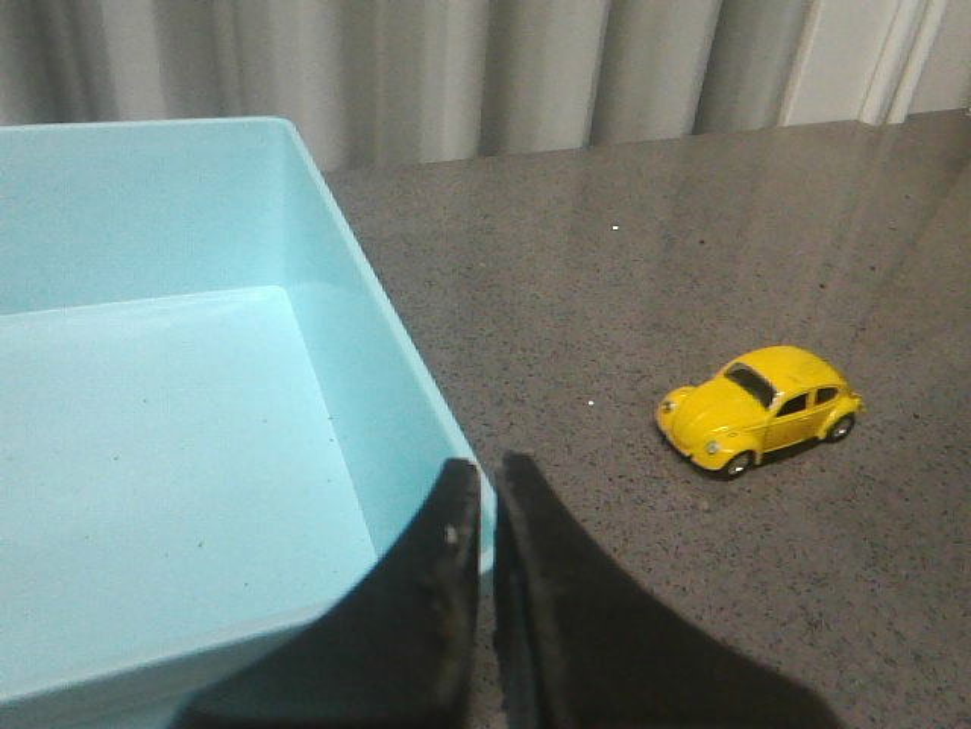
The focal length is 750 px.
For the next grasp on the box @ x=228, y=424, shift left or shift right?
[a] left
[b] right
a
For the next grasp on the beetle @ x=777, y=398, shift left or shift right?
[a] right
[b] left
a
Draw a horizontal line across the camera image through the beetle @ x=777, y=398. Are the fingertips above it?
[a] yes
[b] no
b
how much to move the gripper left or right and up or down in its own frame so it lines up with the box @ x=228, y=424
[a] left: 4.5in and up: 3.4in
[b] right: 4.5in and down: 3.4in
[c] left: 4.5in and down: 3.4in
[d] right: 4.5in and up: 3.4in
c
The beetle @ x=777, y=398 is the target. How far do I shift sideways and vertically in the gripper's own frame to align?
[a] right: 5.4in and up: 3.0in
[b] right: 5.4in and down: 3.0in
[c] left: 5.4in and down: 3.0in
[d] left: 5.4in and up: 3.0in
b
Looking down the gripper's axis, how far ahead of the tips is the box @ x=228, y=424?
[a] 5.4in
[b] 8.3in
b
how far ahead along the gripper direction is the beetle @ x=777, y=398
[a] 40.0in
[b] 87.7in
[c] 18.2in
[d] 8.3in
d
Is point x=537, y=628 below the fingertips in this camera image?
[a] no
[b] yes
b
